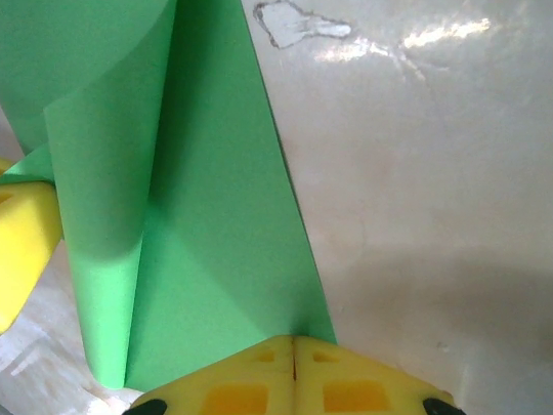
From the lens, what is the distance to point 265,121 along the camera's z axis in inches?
2.84

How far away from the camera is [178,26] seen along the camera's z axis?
0.074 metres

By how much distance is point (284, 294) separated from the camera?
3.44 inches

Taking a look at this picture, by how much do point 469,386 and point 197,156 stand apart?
0.068 meters

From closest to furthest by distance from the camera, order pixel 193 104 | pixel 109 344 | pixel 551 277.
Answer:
pixel 551 277 < pixel 193 104 < pixel 109 344

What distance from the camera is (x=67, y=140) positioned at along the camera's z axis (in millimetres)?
74

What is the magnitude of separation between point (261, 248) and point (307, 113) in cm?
3.1

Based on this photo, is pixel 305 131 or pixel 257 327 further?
pixel 257 327

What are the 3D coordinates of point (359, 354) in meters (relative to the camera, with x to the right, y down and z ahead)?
(0.017, 0.030, 0.083)

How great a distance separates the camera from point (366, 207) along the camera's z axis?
68 mm

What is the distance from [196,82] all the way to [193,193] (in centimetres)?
2.4

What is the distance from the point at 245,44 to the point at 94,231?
2.06 inches

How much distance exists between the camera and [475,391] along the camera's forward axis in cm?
7.0

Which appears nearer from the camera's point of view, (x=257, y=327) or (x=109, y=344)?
(x=257, y=327)

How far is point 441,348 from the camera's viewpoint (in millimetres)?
71

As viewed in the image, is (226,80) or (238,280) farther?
(238,280)

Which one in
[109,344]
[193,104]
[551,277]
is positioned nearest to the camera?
[551,277]

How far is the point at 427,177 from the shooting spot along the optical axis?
6.0 centimetres

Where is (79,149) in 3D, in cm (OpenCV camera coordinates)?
(-3.6, -1.1, 7.5)

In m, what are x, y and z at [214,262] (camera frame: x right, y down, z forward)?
(-0.015, 0.013, 0.096)

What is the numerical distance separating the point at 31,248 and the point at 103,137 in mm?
58

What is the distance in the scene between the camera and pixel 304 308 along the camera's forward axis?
3.38 inches

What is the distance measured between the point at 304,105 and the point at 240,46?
1.5cm
